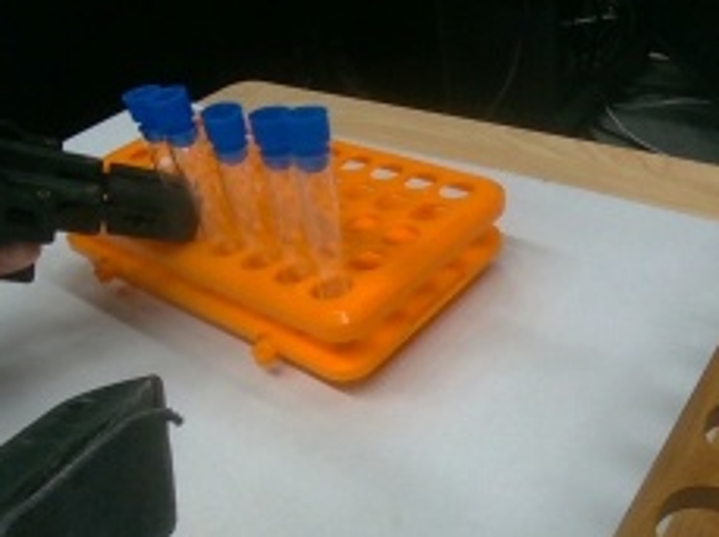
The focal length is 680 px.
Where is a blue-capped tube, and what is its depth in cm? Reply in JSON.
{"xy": [306, 120], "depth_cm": 23.3}
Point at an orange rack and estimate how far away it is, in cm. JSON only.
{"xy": [422, 240], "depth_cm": 30.1}
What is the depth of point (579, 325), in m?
0.321
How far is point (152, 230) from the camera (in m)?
0.304
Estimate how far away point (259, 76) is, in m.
1.549
